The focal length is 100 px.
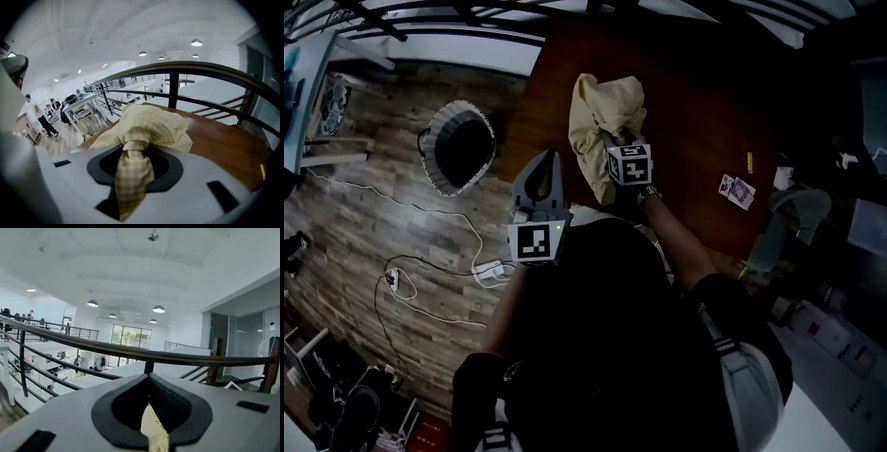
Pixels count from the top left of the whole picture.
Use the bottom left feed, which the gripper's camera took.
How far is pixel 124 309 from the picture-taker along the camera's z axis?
254.58 inches

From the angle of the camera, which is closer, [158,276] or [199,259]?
[199,259]

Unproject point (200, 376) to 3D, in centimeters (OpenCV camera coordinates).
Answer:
(143.9, 91.0, 211.1)

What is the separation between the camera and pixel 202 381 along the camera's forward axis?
2.12 m

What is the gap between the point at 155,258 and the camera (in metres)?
2.58

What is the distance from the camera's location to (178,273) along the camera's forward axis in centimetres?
308.7

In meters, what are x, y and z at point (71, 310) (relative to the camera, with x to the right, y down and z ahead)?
(-4.068, -1.591, 5.112)

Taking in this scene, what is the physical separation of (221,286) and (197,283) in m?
1.44

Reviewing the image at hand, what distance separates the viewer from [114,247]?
2.26 m

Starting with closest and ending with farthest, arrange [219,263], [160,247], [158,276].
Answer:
[219,263] → [160,247] → [158,276]

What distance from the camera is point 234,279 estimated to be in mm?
1237

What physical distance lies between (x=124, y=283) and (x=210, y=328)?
13.449 ft

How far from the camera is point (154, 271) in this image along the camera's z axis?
323.6 centimetres

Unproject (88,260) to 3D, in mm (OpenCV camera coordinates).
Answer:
(-2021, -2925, 2892)

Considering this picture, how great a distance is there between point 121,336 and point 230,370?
244.95 inches

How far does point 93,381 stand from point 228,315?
4.97 metres

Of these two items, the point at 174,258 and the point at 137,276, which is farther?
the point at 137,276

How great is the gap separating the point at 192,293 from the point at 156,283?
63.18 inches

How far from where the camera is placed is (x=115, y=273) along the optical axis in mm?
3706

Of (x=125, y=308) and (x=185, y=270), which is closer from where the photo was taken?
(x=185, y=270)

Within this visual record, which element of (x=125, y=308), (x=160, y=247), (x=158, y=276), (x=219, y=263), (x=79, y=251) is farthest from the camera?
(x=125, y=308)

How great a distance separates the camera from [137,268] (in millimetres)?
3189

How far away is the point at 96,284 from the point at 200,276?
4.74 meters
